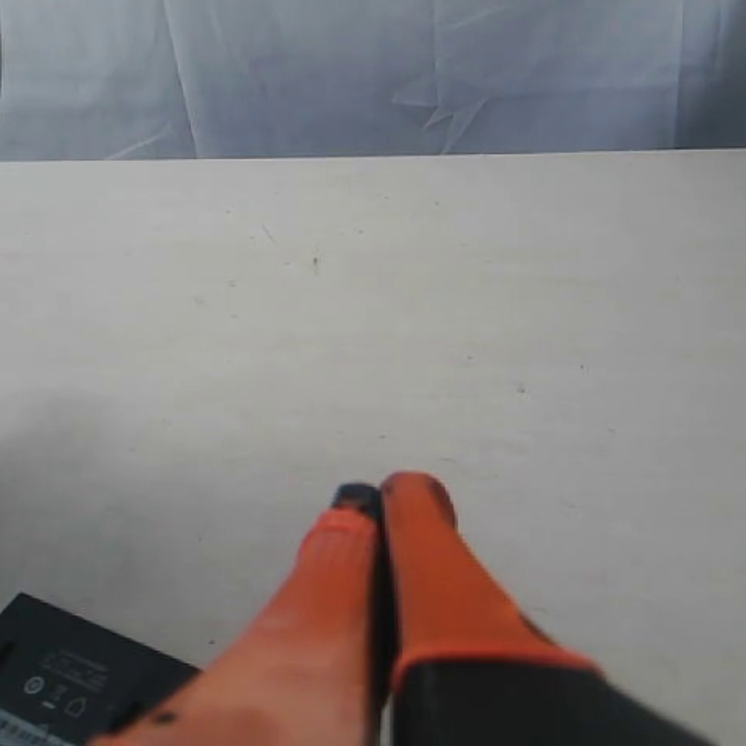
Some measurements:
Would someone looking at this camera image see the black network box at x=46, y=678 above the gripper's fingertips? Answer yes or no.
No.

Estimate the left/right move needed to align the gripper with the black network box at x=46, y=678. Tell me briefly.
4.4 inches left, approximately.

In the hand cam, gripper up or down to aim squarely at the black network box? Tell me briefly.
Down from the camera's view.

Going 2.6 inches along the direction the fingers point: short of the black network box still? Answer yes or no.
Yes

